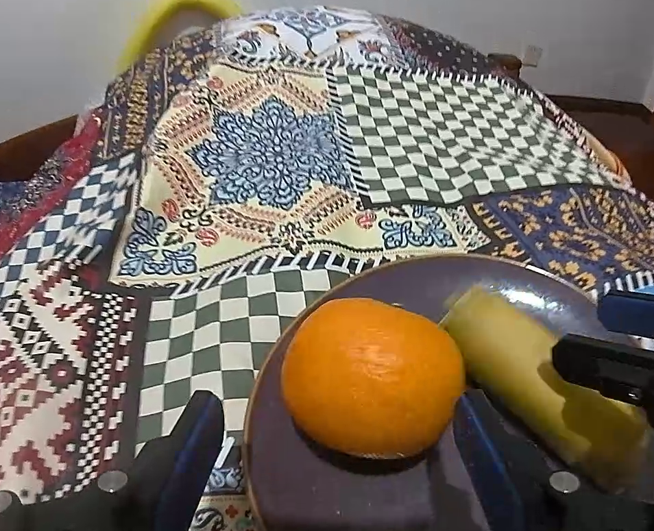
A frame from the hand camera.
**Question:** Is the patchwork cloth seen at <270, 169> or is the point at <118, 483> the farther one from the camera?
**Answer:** The patchwork cloth seen at <270, 169>.

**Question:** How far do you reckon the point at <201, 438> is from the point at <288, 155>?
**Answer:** 26.0 centimetres.

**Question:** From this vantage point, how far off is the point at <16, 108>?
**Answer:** 104.0 centimetres.

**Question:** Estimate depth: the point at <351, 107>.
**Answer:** 36.7 centimetres.

